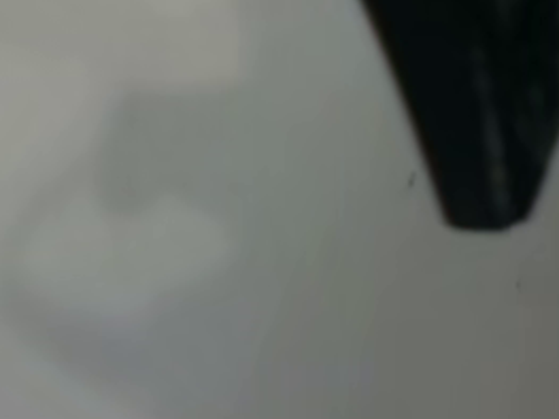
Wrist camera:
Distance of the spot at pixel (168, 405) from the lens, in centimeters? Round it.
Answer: 27
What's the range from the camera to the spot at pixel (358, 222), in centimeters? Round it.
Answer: 28
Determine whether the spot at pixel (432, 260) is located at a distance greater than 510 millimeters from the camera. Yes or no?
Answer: No.
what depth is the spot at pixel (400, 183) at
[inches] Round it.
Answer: 11
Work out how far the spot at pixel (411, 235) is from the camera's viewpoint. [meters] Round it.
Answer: 0.28
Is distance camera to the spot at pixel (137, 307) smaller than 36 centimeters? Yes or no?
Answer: Yes.
